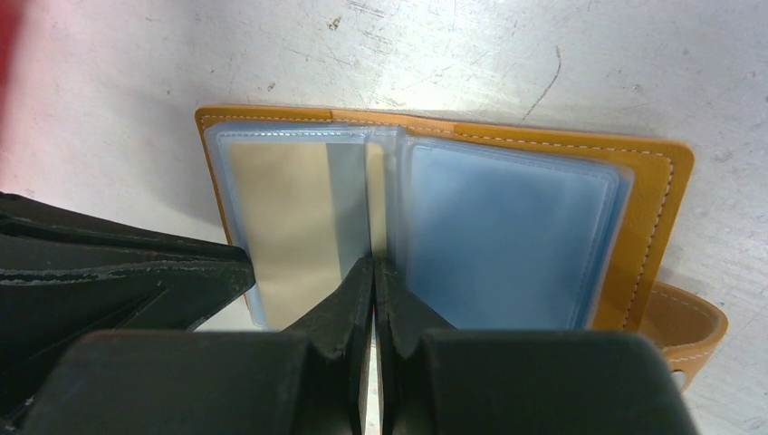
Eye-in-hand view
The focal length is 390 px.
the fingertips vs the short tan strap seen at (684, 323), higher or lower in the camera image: higher
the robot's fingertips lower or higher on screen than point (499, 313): higher
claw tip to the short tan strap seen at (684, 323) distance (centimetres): 9.8
